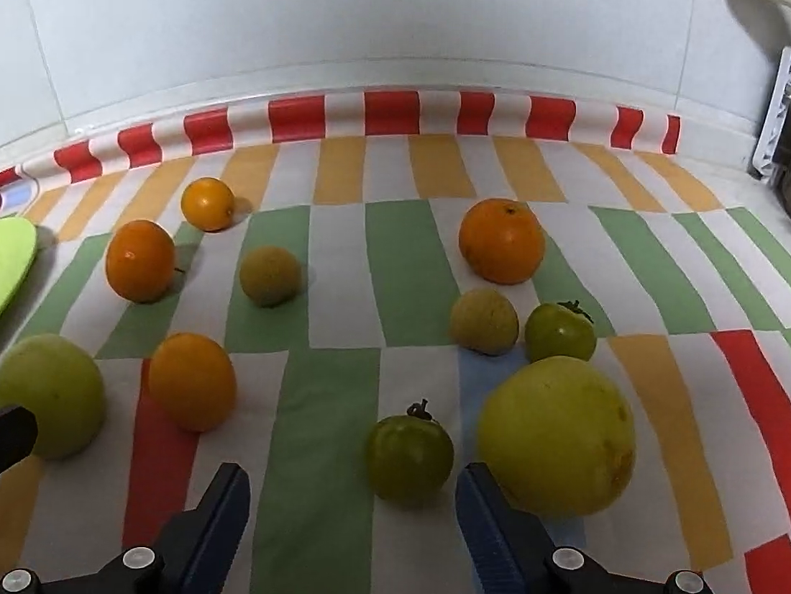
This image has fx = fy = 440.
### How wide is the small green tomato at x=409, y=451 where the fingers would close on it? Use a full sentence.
The breadth of the small green tomato at x=409, y=451 is about 2.7 cm.

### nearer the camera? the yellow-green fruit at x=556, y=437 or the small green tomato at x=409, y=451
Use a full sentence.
Of the small green tomato at x=409, y=451 and the yellow-green fruit at x=556, y=437, the one nearer the lens is the yellow-green fruit.

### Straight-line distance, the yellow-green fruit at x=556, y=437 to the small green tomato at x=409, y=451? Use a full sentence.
Between the yellow-green fruit at x=556, y=437 and the small green tomato at x=409, y=451, the distance is 4.3 cm.

